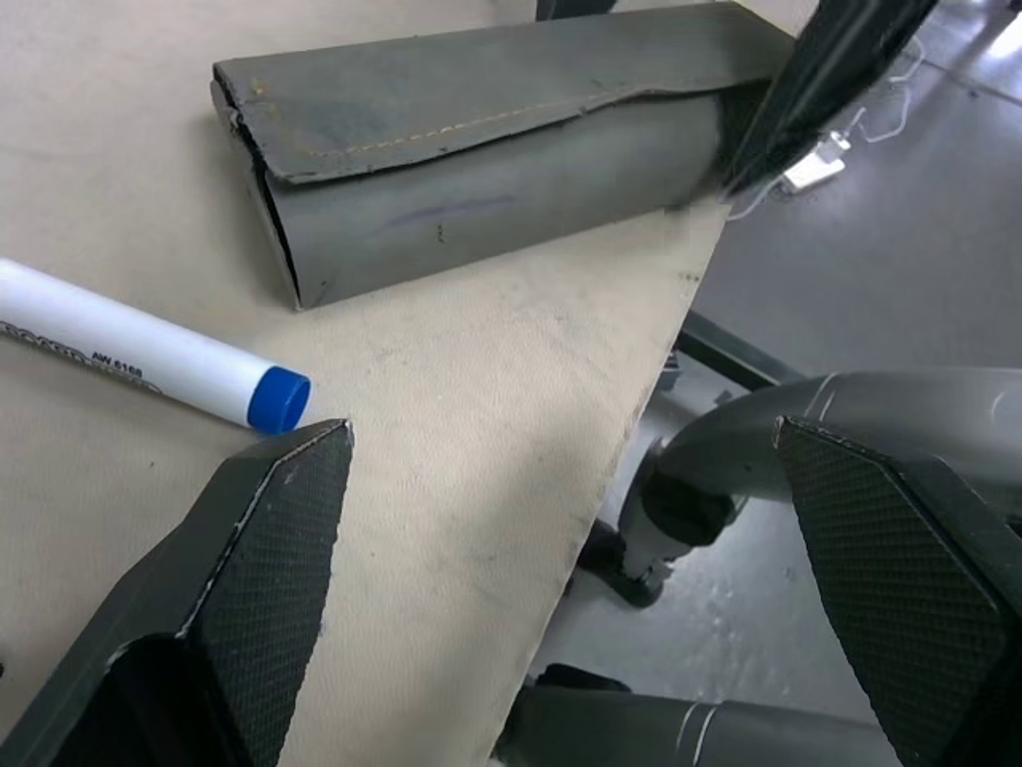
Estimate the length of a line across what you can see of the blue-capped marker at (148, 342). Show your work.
Physical size ≈ 1.3 cm
Edges: (133, 384), (158, 318)
Size in the image = sqrt((158 - 133)^2 + (384 - 318)^2) = 71 px
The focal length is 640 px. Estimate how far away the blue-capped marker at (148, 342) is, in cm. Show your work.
Distance from the camera = focal length * physical size / size in the image = 640 * 1.3 / 71 = 11.7 cm
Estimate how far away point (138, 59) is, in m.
0.17
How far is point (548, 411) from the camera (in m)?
0.14
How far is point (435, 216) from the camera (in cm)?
13.7
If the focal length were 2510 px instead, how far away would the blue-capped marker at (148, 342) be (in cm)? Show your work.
Distance from the camera = focal length * physical size / size in the image = 2510 * 1.3 / 71 = 46.0 cm
